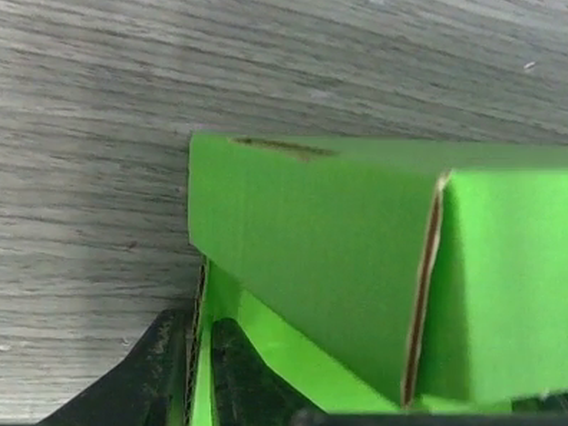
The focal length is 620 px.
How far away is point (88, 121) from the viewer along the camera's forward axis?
0.122 m

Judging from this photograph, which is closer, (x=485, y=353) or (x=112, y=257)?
(x=485, y=353)

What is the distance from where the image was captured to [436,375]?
0.072 m

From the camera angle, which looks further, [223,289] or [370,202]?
[223,289]

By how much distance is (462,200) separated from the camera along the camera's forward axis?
0.069 meters

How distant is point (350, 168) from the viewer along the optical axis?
0.081 m

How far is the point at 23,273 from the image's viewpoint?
12.7cm

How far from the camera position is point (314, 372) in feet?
0.551

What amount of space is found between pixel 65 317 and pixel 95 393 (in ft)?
0.169

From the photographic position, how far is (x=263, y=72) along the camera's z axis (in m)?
0.135

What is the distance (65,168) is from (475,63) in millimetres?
99

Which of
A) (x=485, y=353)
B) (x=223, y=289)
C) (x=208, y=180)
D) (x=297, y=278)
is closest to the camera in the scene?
(x=485, y=353)

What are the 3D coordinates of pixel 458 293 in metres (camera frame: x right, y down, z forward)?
(0.019, 0.009, 0.070)

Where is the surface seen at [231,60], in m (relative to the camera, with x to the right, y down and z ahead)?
(-0.011, -0.031, 0.131)

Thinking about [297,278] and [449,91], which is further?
[449,91]

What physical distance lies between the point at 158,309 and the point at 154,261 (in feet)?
0.042

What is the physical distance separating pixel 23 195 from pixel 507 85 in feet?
0.387

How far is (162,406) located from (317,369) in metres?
0.087

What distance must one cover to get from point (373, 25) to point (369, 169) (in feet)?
0.242

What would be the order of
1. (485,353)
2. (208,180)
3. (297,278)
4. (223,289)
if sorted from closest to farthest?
1. (485,353)
2. (297,278)
3. (208,180)
4. (223,289)

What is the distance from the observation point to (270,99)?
13.7 cm

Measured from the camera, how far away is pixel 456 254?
0.228 feet

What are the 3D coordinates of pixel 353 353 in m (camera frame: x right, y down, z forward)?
(0.009, 0.018, 0.081)
